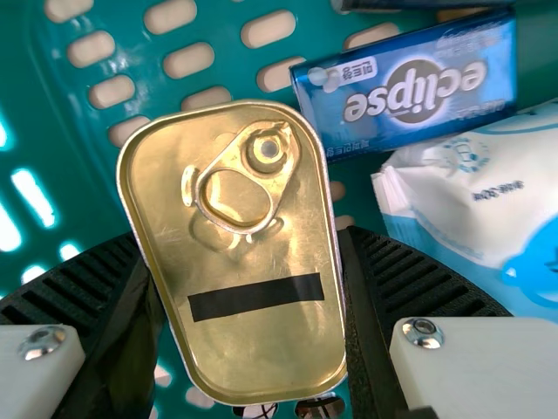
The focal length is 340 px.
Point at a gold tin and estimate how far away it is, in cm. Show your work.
Pixel: (223, 189)
Edges: (150, 267), (336, 240)
Apparent span = sqrt((336 - 150)**2 + (267 - 240)**2) = 188 px
Real span ~ 5.6 cm
Distance = focal length * real span / apparent span = 340 * 5.6 / 188 = 10.1 cm
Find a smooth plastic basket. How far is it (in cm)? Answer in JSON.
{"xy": [61, 209], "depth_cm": 13.8}
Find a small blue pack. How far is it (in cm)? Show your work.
Pixel: (440, 80)
Edges: (399, 35), (427, 139)
Apparent span = sqrt((427 - 399)**2 + (139 - 35)**2) = 108 px
Real span ~ 3.7 cm
Distance = focal length * real span / apparent span = 340 * 3.7 / 108 = 11.6 cm
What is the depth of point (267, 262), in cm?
10.4
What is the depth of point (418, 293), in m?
0.085
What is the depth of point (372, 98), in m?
0.117
